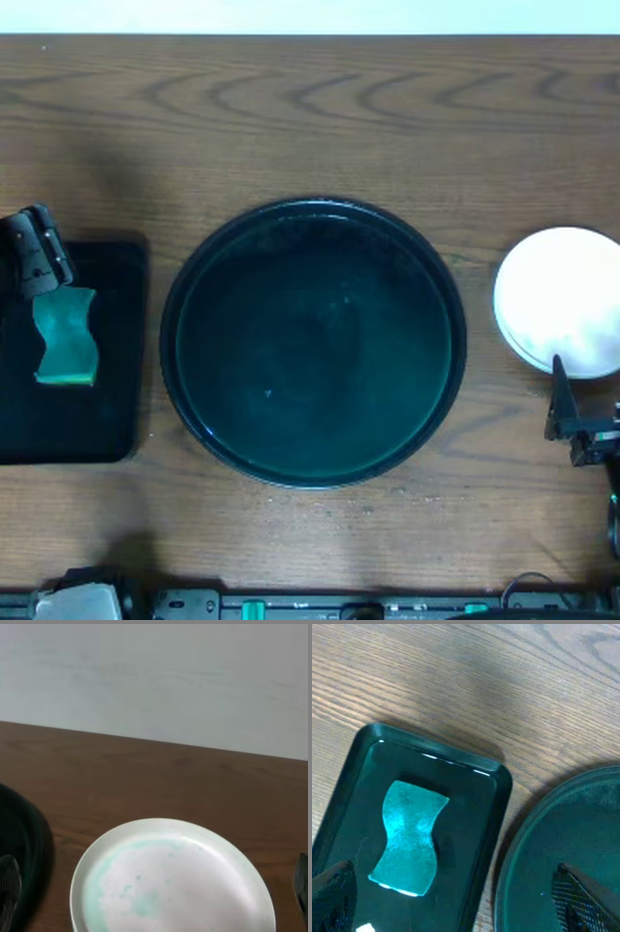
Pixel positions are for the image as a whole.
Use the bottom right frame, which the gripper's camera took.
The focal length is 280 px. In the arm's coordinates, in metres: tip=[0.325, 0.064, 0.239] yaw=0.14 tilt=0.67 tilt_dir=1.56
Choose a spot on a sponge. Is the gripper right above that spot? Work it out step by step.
Sponge: at (406, 837)
Where the gripper would land: (430, 847)
Offset right in the image ≈ -0.026 m
Offset up in the image ≈ 0.011 m
Image right, in the arm's axes = (cos(yaw), sin(yaw)) = (cos(0.14), sin(0.14)) = (0.990, 0.140)
Image up, in the arm's axes = (-sin(yaw), cos(yaw)) = (-0.140, 0.990)
Move = offset right × image right + offset up × image up = -0.026 × (0.990, 0.140) + 0.011 × (-0.140, 0.990) = (-0.027, 0.007) m
Goal = tip + move = (0.325, 0.064) + (-0.027, 0.007) = (0.298, 0.071) m
Distance to move = √((-0.027)² + 0.007²) = 0.028 m
Lined up (within 0.02 m)? 0.028 ≥ 0.02, so no
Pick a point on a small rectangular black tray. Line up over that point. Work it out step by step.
Small rectangular black tray: at (479, 791)
Where the gripper would land: (430, 847)
Offset right in the image ≈ 0.061 m
Offset up in the image ≈ 0.068 m
Image right, in the arm's axes = (cos(yaw), sin(yaw)) = (cos(0.14), sin(0.14)) = (0.990, 0.140)
Image up, in the arm's axes = (-sin(yaw), cos(yaw)) = (-0.140, 0.990)
Move = offset right × image right + offset up × image up = 0.061 × (0.990, 0.140) + 0.068 × (-0.140, 0.990) = (0.051, 0.076) m
Goal = tip + move = (0.325, 0.064) + (0.051, 0.076) = (0.376, 0.140) m
Distance to move = √(0.051² + 0.076²) = 0.092 m
Lined up before moving (within 0.02 m)? 0.092 ≥ 0.02, so no
